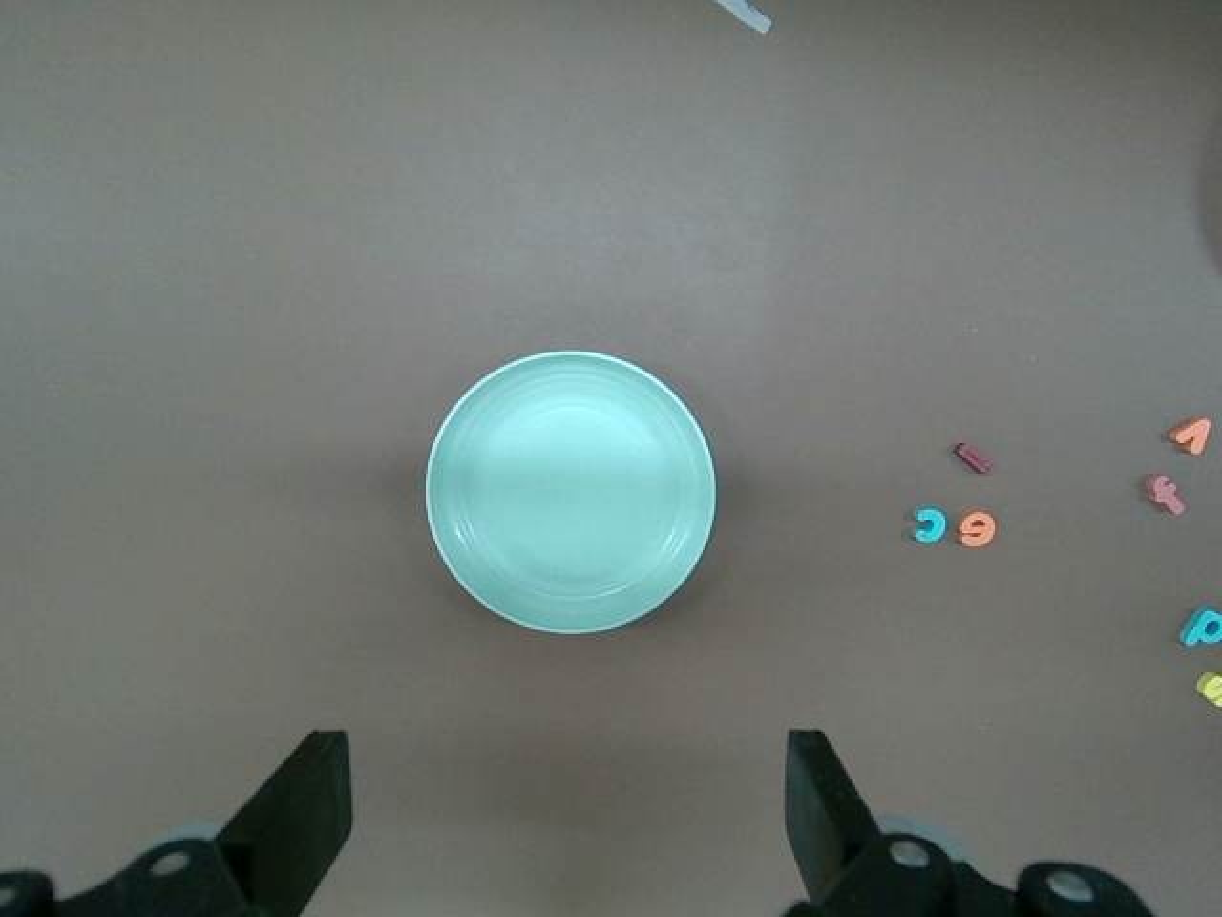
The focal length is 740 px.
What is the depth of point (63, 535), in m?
0.53
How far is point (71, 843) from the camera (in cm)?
57.2
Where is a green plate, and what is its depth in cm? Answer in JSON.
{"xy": [569, 488], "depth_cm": 52.7}
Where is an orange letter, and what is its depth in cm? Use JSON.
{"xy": [978, 526], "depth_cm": 53.6}
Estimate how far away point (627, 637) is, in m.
0.55
